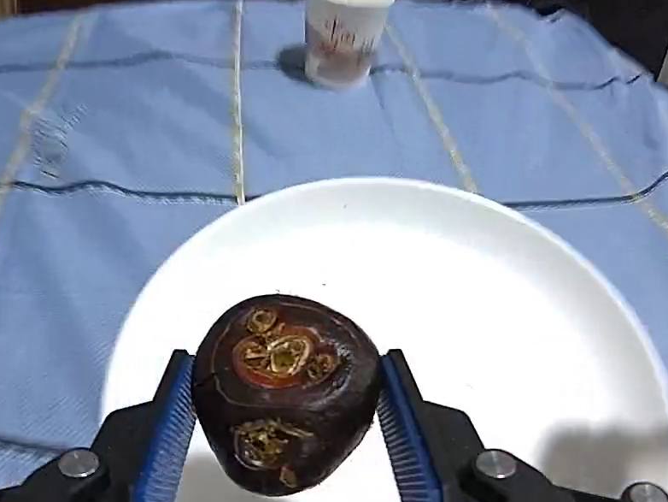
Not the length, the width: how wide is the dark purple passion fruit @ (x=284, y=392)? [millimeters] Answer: To grasp the dark purple passion fruit @ (x=284, y=392), the gripper must open about 41 millimeters.
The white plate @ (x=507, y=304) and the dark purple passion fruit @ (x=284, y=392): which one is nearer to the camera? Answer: Looking at the white plate @ (x=507, y=304) and the dark purple passion fruit @ (x=284, y=392), what sits nearer the lens is the dark purple passion fruit.
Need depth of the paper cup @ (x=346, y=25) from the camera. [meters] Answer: The paper cup @ (x=346, y=25) lies at roughly 0.363 meters from the camera.
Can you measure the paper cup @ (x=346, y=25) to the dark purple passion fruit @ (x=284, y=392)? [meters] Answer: Going straight from the paper cup @ (x=346, y=25) to the dark purple passion fruit @ (x=284, y=392) covers 0.323 meters.
